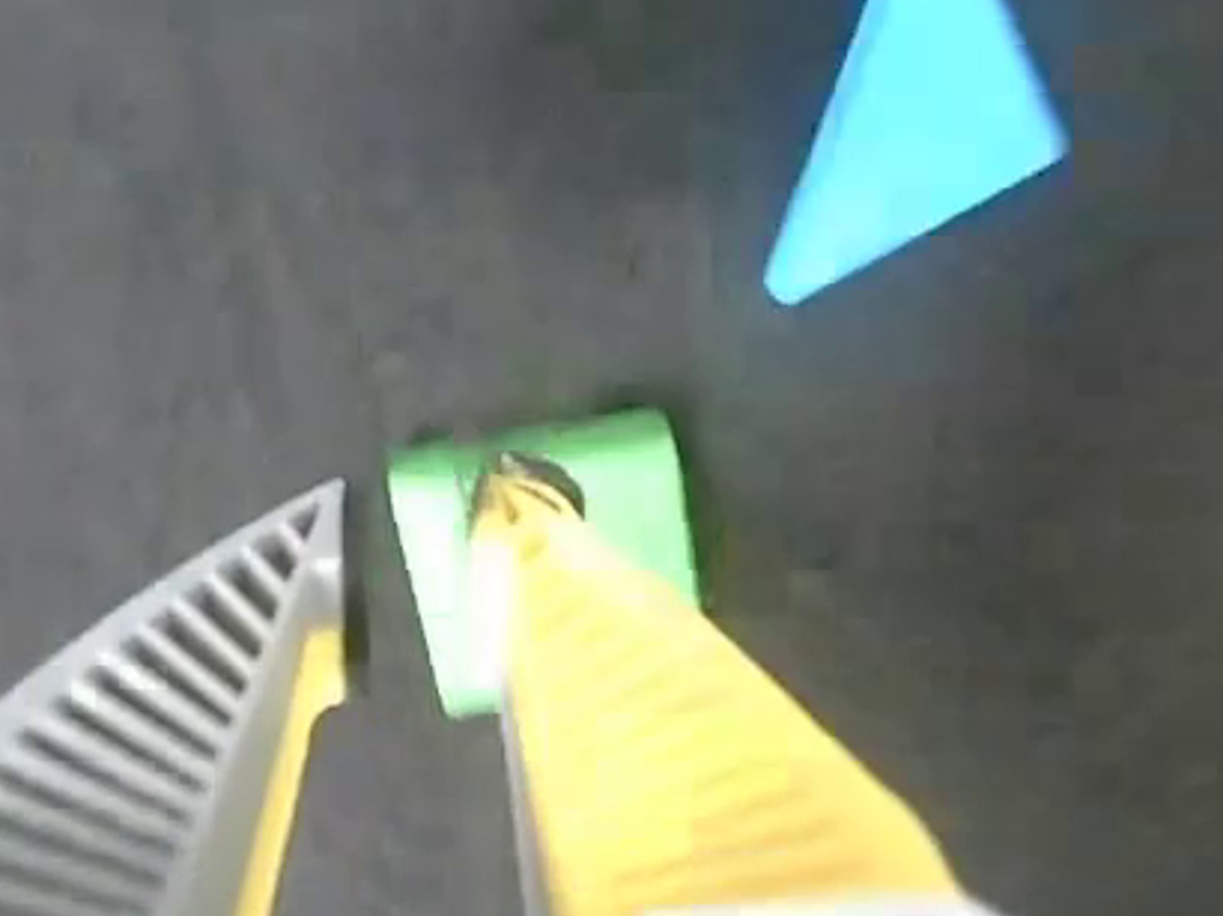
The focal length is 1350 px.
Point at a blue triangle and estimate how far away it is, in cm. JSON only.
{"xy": [926, 108], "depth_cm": 14.3}
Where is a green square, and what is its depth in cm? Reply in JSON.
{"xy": [624, 484], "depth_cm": 16.0}
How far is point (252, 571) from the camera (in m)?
0.11
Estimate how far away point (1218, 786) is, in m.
0.19
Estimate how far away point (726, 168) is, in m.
0.15
